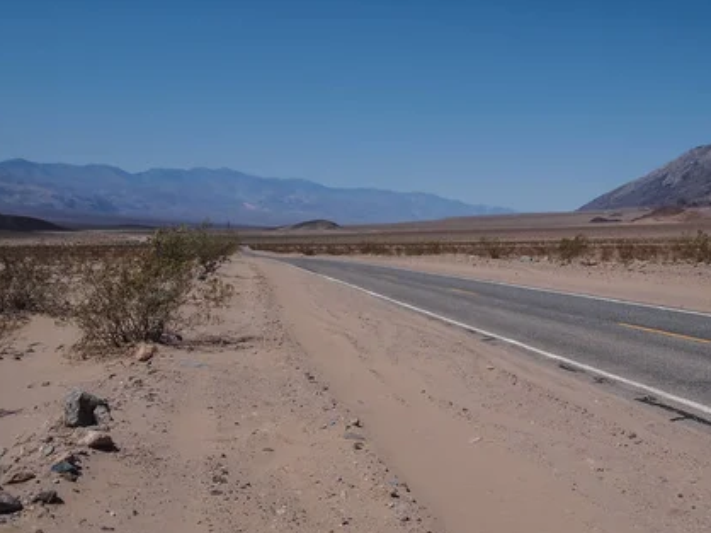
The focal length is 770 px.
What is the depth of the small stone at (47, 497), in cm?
455.9
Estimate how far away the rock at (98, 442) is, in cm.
563.7
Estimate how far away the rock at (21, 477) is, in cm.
496.9
